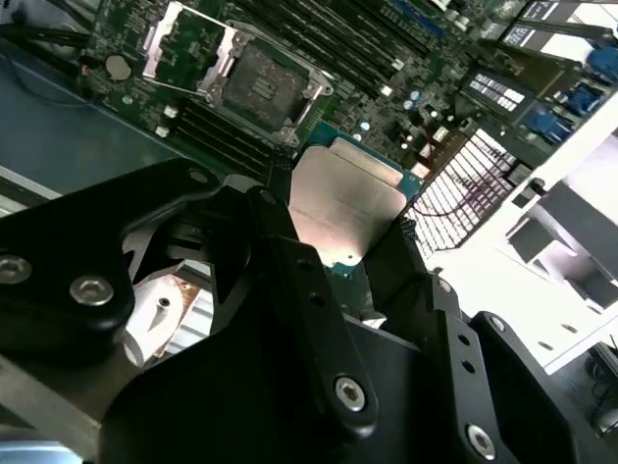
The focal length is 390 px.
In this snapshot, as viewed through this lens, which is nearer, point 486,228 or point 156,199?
point 156,199

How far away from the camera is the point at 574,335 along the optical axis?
0.519 meters

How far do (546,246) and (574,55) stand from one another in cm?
17.8

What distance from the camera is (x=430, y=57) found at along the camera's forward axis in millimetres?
322

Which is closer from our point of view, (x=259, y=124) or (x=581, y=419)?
(x=581, y=419)

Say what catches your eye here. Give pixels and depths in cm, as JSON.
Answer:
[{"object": "cpu", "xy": [343, 207], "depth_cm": 14.3}]

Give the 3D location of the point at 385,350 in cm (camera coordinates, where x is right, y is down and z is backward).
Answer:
(1.7, 2.6, -8.5)

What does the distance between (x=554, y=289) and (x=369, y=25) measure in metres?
0.387

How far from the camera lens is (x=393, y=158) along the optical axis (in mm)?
367

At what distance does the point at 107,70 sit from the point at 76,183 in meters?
0.118

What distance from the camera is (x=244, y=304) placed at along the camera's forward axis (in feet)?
0.295

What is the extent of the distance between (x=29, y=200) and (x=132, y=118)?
15.0 centimetres

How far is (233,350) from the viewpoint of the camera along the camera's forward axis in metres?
0.069

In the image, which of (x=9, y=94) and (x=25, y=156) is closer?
(x=25, y=156)

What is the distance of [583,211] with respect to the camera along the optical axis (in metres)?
0.354

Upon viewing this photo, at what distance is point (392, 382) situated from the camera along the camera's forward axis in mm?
77

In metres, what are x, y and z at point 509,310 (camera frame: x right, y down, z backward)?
(0.256, 0.100, -0.496)

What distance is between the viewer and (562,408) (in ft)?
0.278
